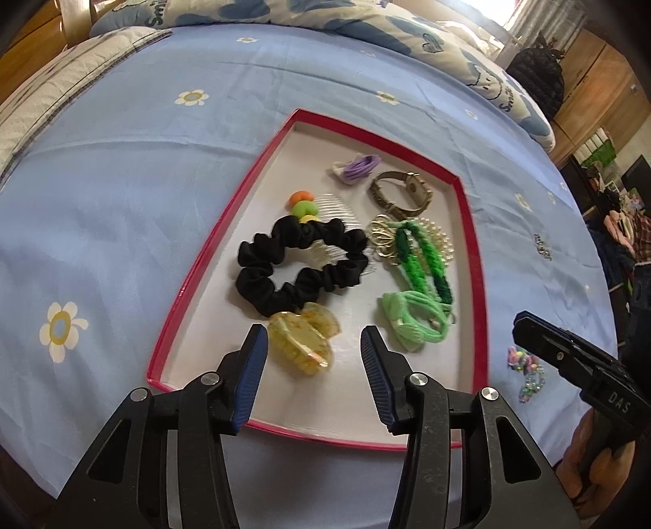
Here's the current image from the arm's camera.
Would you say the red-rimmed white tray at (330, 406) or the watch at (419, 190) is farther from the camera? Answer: It's the watch.
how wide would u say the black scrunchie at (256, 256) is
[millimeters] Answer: It's about 55 mm across.
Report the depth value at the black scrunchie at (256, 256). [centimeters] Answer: About 15.1 cm from the camera.
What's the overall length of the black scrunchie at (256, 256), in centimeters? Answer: It's 9.0 cm long.
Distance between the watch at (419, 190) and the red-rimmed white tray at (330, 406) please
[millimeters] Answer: It comes to 218 mm.
